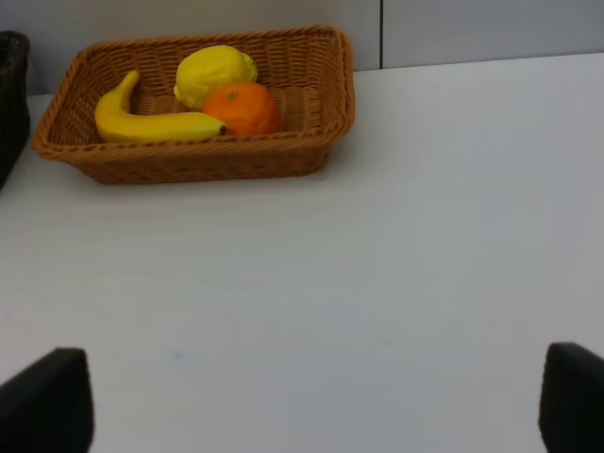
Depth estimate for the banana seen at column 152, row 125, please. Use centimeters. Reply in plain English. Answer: 54.0 cm from the camera.
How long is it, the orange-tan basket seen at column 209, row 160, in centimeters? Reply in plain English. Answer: Looks like 29.9 cm.
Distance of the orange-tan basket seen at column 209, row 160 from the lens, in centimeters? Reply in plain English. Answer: Roughly 52.9 cm from the viewpoint.
